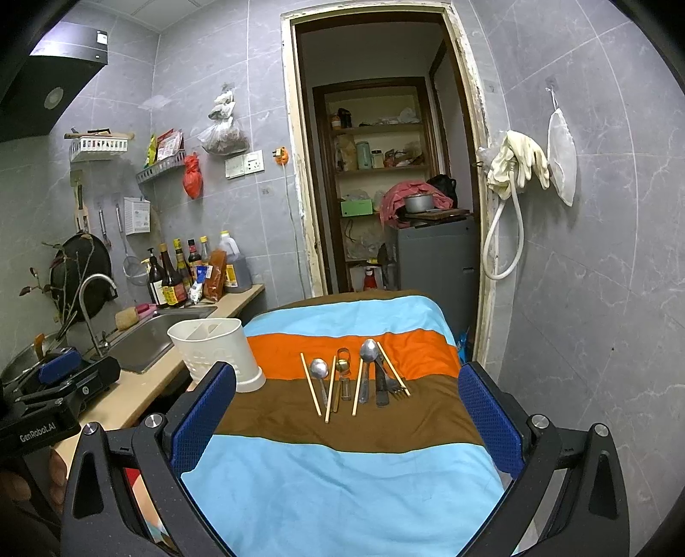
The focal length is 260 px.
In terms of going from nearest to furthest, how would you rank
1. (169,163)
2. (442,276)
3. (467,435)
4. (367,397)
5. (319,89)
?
(467,435) → (367,397) → (169,163) → (442,276) → (319,89)

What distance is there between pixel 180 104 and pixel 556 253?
162.2 centimetres

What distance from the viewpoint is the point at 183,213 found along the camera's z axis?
1005mm

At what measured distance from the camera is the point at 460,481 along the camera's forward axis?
0.224 meters

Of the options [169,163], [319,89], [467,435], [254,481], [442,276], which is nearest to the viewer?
[254,481]

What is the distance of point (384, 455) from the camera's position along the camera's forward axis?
28.3cm

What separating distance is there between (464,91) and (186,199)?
1.281 metres

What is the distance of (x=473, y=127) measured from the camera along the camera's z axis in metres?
0.804

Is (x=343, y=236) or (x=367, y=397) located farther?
(x=343, y=236)

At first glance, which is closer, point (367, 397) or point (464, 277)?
point (367, 397)

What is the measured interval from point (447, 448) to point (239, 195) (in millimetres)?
1057

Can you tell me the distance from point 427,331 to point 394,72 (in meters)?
2.220

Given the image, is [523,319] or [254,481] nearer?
[254,481]

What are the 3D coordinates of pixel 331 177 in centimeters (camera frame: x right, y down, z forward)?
(-10.9, -92.0, 204.8)

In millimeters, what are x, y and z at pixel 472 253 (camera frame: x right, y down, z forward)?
(703, -194, 1318)

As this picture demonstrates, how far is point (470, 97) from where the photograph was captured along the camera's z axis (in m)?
0.745

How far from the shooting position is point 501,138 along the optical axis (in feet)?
2.204

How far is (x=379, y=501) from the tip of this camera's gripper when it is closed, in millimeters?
219

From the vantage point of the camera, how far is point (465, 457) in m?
0.256

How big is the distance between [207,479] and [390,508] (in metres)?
0.234

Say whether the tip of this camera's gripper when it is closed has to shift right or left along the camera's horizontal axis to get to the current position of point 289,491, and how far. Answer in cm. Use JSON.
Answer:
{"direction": "left", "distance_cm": 6.6}

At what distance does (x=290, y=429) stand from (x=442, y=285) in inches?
48.38

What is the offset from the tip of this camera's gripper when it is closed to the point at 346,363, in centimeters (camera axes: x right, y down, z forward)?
(0.4, 10.6, 36.1)

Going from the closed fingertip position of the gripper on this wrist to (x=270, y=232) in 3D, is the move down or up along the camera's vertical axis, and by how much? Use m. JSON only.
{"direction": "up", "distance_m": 0.260}

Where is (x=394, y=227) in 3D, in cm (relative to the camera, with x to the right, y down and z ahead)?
(27.6, -33.8, 140.9)

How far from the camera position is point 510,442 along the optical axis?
0.200 ft

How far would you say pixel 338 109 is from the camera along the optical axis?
1935mm
